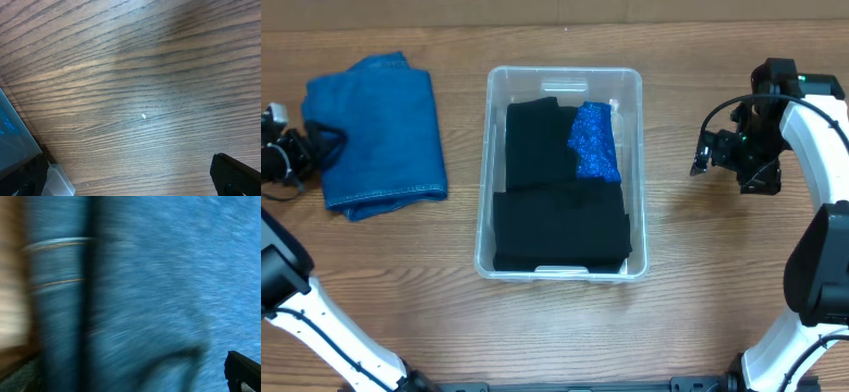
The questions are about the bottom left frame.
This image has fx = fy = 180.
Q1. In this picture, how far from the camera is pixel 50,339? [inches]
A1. 3.4 in from the camera.

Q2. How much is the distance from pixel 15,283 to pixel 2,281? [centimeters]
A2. Around 0.5 cm, point to point.

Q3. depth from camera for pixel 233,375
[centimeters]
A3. About 8.4 cm from the camera.

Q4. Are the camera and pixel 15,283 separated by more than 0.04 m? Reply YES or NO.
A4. YES

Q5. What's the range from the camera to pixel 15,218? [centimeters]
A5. Somewhere near 9.0 cm.

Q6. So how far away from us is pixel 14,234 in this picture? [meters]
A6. Approximately 0.090 m.

